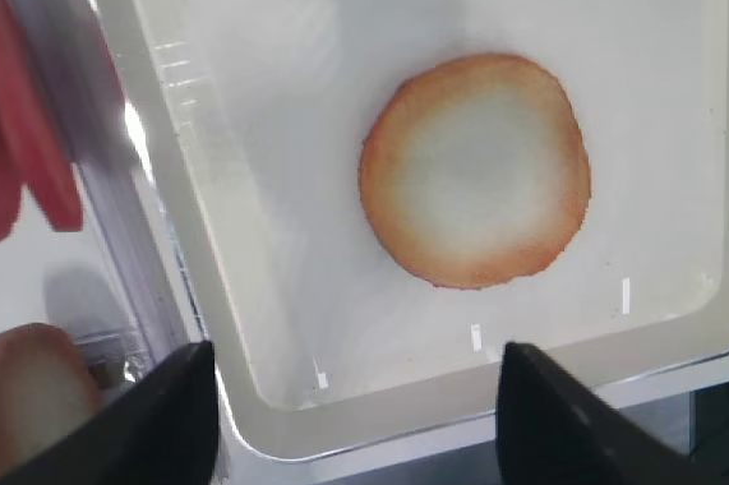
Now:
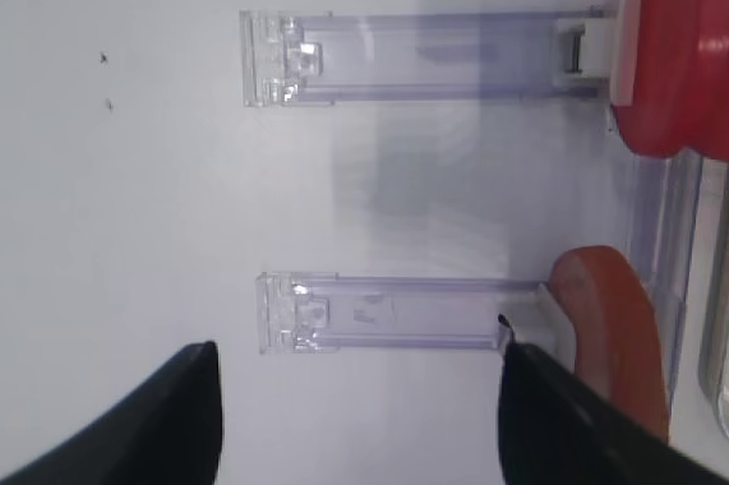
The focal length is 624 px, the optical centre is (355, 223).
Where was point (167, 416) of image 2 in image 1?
on the gripper
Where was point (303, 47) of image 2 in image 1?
out of view
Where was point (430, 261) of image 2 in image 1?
out of view
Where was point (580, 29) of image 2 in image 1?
out of view
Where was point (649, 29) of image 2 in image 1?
out of view
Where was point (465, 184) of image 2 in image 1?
out of view
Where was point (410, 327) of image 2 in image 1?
out of view
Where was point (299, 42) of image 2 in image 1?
out of view
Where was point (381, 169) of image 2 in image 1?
out of view
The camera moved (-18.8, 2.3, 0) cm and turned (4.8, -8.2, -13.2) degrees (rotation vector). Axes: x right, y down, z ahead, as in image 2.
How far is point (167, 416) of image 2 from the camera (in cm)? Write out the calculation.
Match in image 1: it moves with the camera, so can't triangulate
Estimated depth ≈ 9.1 cm
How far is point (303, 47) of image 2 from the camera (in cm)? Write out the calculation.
Match in image 1: out of view, so can't triangulate
Estimated depth ≈ 26.4 cm
